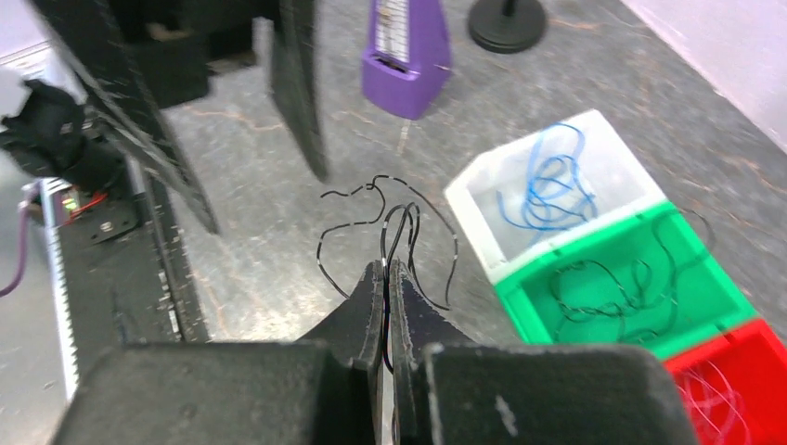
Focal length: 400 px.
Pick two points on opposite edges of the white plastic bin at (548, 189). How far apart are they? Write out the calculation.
Real size ≈ 18.5 cm
Edges: (464, 231), (628, 150)
Size in pixels = √((628 − 464)² + (231 − 150)²) = 183 px
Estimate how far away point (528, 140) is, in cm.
42.2
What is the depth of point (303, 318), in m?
0.448
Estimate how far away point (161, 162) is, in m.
0.190
